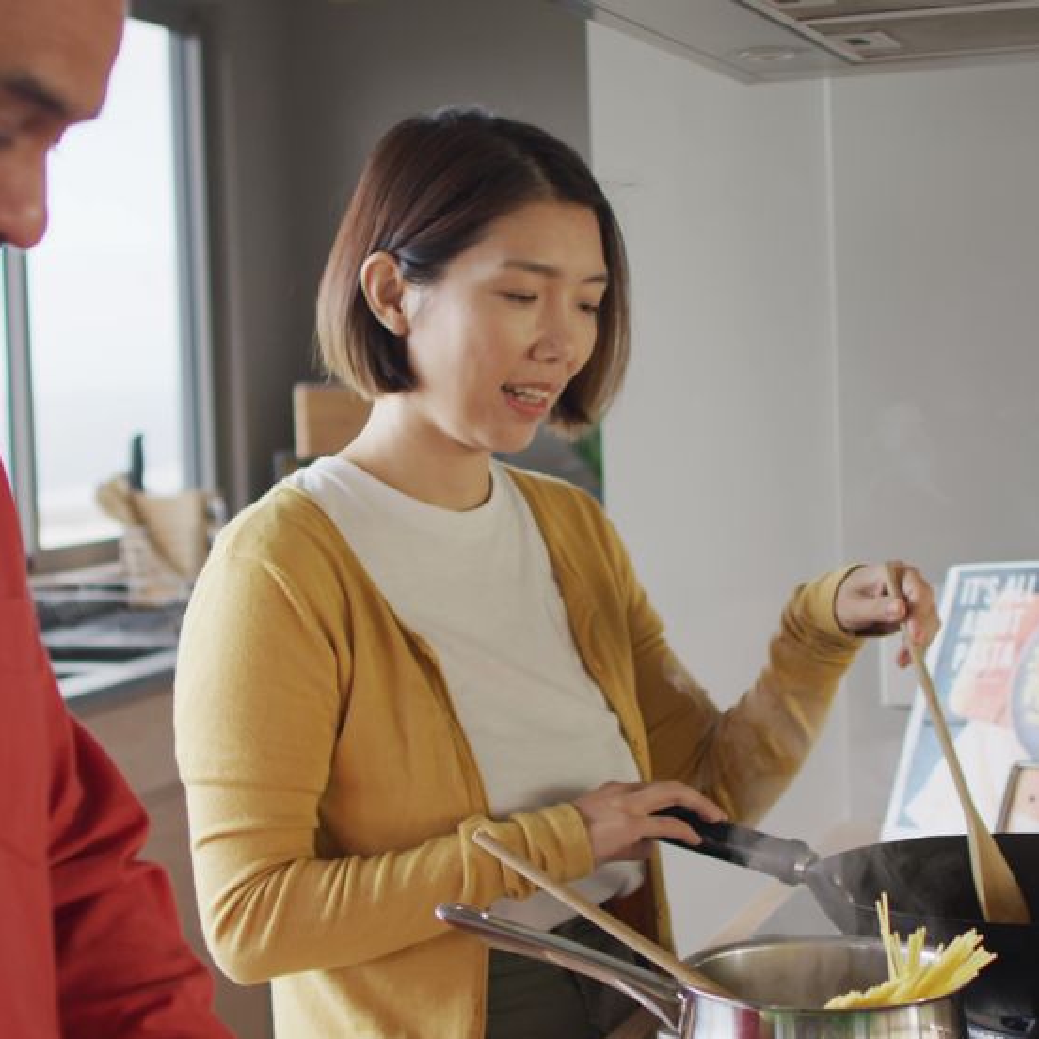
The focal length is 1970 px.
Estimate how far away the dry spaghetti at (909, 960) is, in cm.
109.9
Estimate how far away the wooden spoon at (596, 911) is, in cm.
113.6
